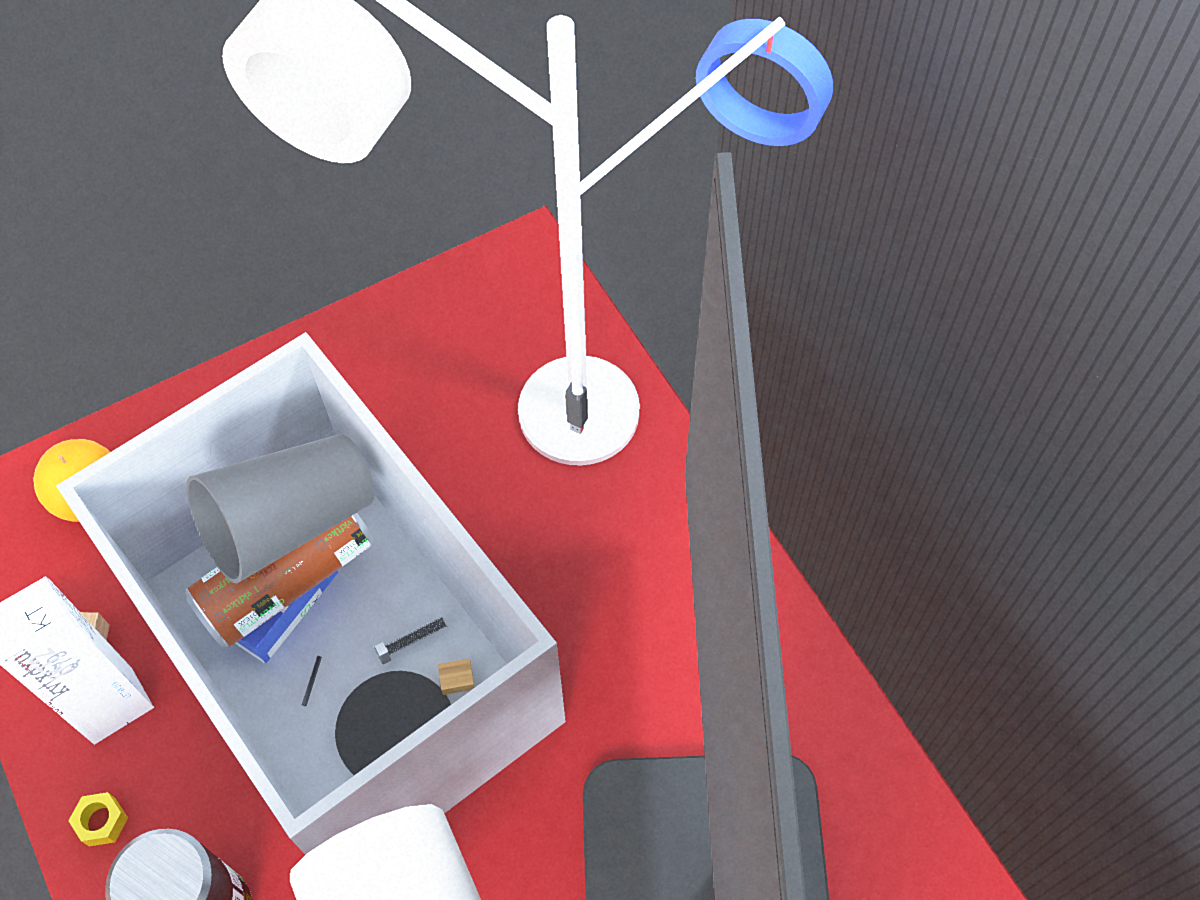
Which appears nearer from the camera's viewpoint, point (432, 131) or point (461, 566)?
point (461, 566)

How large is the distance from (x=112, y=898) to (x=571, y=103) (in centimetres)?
56.3

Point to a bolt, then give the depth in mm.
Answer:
(407, 640), 1054 mm

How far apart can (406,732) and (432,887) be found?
1.172ft

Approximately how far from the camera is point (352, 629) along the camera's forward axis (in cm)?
107.1

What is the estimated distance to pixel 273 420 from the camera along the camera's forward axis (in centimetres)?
104.1

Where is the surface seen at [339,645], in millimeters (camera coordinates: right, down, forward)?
(-200, 150, 1065)

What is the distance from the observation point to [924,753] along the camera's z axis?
1.024 meters

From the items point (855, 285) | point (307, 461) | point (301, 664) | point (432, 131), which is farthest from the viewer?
point (432, 131)

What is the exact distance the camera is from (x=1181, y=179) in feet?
2.598

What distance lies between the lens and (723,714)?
0.741 metres

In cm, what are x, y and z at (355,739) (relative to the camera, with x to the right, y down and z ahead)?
(-18.1, 21.4, 102.6)

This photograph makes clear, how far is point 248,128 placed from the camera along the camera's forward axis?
2.124 metres

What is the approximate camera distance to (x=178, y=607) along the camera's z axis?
3.547ft

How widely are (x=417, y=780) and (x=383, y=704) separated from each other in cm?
13.8

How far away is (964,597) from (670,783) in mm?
440

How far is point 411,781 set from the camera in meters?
0.903

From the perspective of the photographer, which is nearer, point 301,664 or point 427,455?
point 301,664
